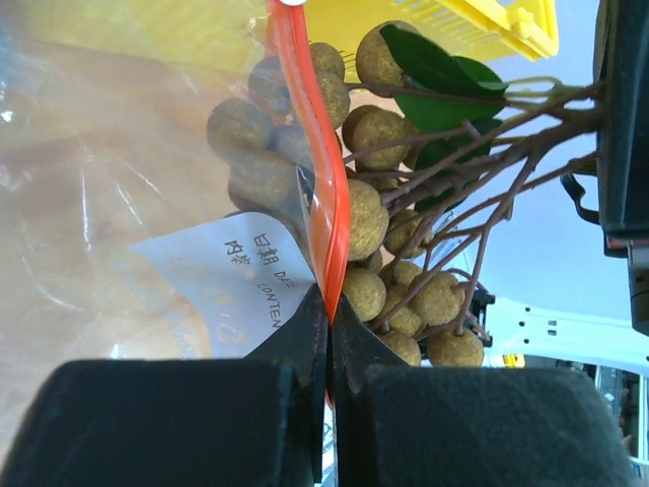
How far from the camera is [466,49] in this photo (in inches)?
14.45

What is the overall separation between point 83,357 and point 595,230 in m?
0.693

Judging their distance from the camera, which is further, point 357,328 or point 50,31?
point 50,31

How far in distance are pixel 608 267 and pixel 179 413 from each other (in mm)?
749

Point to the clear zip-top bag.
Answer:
(113, 183)

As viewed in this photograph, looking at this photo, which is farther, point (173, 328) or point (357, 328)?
point (173, 328)

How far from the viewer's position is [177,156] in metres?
0.338

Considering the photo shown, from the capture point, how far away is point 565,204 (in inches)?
25.01

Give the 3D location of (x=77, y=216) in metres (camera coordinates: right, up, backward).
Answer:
(-0.179, 0.022, -0.277)

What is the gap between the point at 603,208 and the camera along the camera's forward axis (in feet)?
0.327

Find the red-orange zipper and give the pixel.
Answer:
(325, 194)

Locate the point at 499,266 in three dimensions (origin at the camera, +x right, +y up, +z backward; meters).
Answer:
(0.323, -0.037, -0.756)

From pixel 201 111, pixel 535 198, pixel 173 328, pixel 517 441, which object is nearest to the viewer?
pixel 517 441

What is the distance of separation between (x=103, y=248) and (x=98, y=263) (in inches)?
0.46

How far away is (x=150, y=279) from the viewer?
0.313 m

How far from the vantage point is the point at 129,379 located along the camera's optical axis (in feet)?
0.110

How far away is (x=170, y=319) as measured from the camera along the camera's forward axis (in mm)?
324

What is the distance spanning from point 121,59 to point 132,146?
6.8 cm

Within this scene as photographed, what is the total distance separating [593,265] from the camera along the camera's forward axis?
2.102 feet
